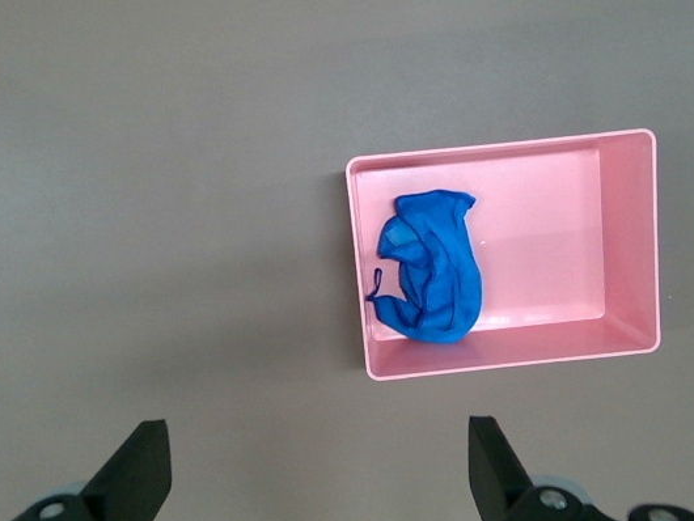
Let me know the depth of the pink bin at (623, 242). (in m)
I'd say 0.588 m.

Let me know the depth of the spot at (342, 206). (in m)
I'd say 0.626 m.

Let me know the depth of the spot at (499, 126). (in m)
I'd say 0.607 m.

Let me know the depth of the spot at (13, 384). (in m)
I'd say 0.669 m.

Let me know the depth of the spot at (4, 364). (in m)
I'd say 0.664 m.

